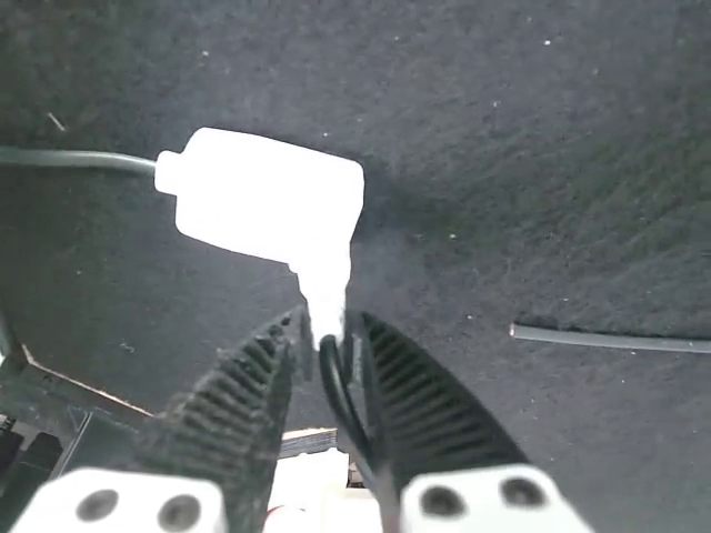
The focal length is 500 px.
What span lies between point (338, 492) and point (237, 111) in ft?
0.60

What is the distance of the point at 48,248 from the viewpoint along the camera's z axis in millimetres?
172

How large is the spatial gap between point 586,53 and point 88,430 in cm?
23.6

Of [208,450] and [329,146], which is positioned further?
[329,146]

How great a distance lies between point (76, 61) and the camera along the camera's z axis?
0.13m

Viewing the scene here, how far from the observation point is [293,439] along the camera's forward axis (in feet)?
0.77

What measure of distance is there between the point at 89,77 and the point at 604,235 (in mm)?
155

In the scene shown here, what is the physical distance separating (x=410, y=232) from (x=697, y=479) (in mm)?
203

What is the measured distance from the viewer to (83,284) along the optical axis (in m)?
0.18

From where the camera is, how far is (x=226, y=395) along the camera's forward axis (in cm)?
10.0

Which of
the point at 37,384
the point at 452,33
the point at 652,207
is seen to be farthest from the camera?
the point at 37,384

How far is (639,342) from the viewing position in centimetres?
18.3

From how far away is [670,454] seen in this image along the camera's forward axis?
0.23 meters

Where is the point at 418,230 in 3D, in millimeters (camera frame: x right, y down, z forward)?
(22, -9, 159)

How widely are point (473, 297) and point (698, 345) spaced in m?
0.09

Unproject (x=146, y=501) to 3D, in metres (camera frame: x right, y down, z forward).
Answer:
(-0.030, 0.036, 0.074)

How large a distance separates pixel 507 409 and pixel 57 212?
184 mm

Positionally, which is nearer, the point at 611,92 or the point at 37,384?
the point at 611,92

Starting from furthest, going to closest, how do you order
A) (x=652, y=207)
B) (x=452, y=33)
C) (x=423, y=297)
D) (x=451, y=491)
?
1. (x=423, y=297)
2. (x=652, y=207)
3. (x=452, y=33)
4. (x=451, y=491)

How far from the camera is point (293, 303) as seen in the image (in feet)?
0.59

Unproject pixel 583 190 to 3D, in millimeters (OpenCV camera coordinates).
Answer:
(68, -20, 147)

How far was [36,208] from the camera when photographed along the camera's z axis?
16.3 cm
